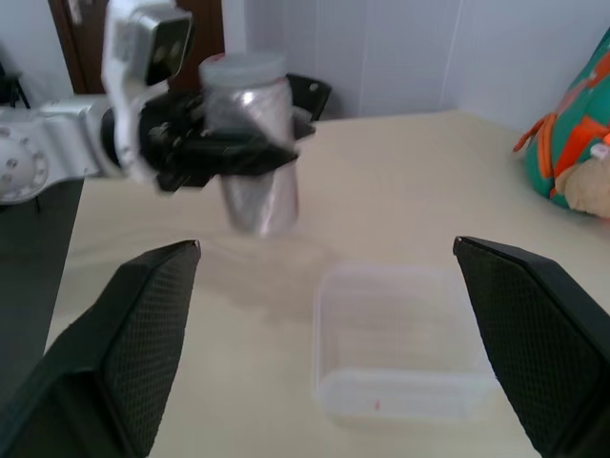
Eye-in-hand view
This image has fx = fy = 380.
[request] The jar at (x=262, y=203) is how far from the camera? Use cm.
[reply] Measured from the camera, the jar at (x=262, y=203) is 26.2 centimeters away.
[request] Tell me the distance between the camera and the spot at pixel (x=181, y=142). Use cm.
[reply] The distance from the camera to the spot at pixel (x=181, y=142) is 22.9 centimeters.
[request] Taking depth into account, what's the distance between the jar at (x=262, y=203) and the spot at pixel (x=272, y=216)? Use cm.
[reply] The estimated distance from the spot at pixel (x=272, y=216) to the jar at (x=262, y=203) is 1.3 centimeters.
